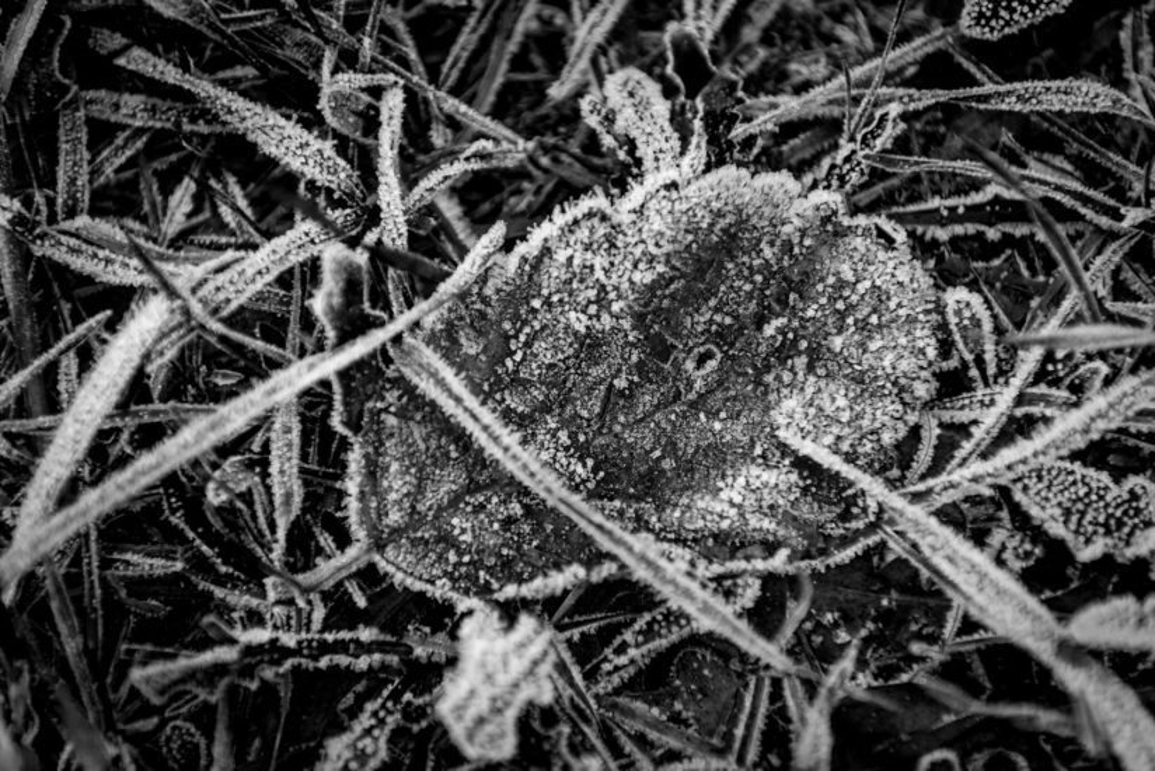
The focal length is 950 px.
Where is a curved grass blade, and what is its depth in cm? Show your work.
Location: (257, 125)
Opposite edges: (125, 52), (360, 187)
Size in the image = sqrt((360 - 125)**2 + (187 - 52)**2) = 271 px
Real size ~ 3.2 cm
Depth = focal length * real size / size in the image = 950 * 3.2 / 271 = 11.2 cm
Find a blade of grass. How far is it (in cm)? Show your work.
Location: (1047, 230)
Opposite edges: (967, 138), (1102, 320)
Size in the image = sqrt((1102 - 967)**2 + (320 - 138)**2) = 227 px
Real size ~ 2.4 cm
Depth = focal length * real size / size in the image = 950 * 2.4 / 227 = 10.0 cm
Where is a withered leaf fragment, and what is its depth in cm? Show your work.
Location: (656, 373)
Opposite edges: (358, 508), (909, 251)
Size in the image = sqrt((909 - 358)**2 + (508 - 251)**2) = 608 px
Real size ~ 6.5 cm
Depth = focal length * real size / size in the image = 950 * 6.5 / 608 = 10.2 cm
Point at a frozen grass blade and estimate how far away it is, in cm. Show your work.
Location: (581, 510)
Opposite edges: (395, 351), (799, 670)
Size in the image = sqrt((799 - 395)**2 + (670 - 351)**2) = 515 px
Real size ~ 5.2 cm
Depth = focal length * real size / size in the image = 950 * 5.2 / 515 = 9.6 cm
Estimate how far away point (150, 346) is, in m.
0.10
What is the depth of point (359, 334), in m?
0.10
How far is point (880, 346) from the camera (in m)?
0.10
